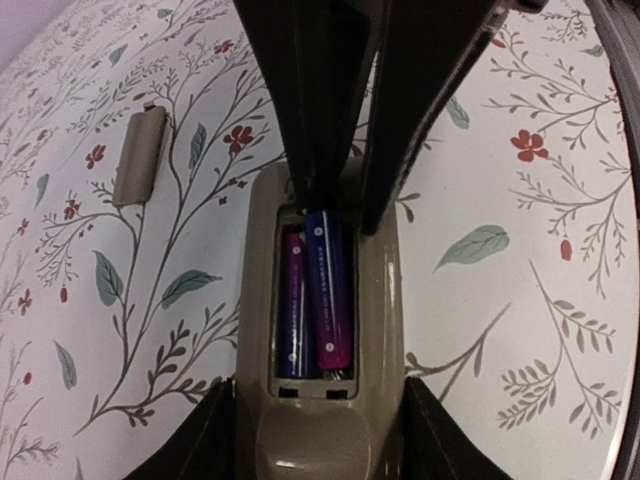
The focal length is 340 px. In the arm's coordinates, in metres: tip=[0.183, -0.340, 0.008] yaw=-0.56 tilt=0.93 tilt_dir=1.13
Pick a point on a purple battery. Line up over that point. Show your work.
Purple battery: pixel (327, 274)
Going straight down, the gripper lands at: (318, 408)
Offset right in the image ~ 0.006 m
Offset up in the image ~ 0.036 m
Image right, in the arm's axes = (cos(yaw), sin(yaw)) = (cos(-0.56), sin(-0.56)) = (0.847, -0.531)
Image up, in the arm's axes = (-sin(yaw), cos(yaw)) = (0.531, 0.847)
Move = offset right * image right + offset up * image up = 0.006 * (0.847, -0.531) + 0.036 * (0.531, 0.847) = (0.024, 0.027) m
Goal = tip + move = (0.183, -0.340) + (0.024, 0.027) = (0.207, -0.313) m
Length of the move = sqrt(0.024**2 + 0.027**2) = 0.036 m
Already lined up (within 0.02 m)? 0.036 >= 0.02, so no
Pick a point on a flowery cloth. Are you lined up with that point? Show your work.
Flowery cloth: pixel (121, 300)
Going straight down, the gripper lands at: (318, 408)
Offset right in the image ~ -0.084 m
Offset up in the image ~ 0.037 m
Image right, in the arm's axes = (cos(yaw), sin(yaw)) = (cos(-0.56), sin(-0.56)) = (0.847, -0.531)
Image up, in the arm's axes = (-sin(yaw), cos(yaw)) = (0.531, 0.847)
Move = offset right * image right + offset up * image up = -0.084 * (0.847, -0.531) + 0.037 * (0.531, 0.847) = (-0.052, 0.076) m
Goal = tip + move = (0.183, -0.340) + (-0.052, 0.076) = (0.131, -0.264) m
Length of the move = sqrt((-0.052)**2 + 0.076**2) = 0.092 m
Lined up (within 0.02 m)? 0.092 >= 0.02, so no
